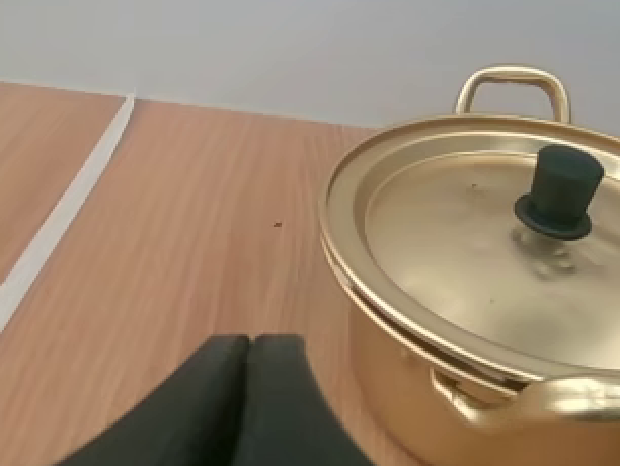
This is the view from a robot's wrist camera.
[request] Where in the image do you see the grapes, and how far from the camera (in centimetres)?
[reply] Not visible.
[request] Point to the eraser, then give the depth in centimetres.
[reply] Eraser not visible.
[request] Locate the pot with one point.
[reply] <566, 325>
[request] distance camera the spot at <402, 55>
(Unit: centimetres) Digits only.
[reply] 47.0
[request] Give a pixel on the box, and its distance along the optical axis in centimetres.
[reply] Can't see any box.
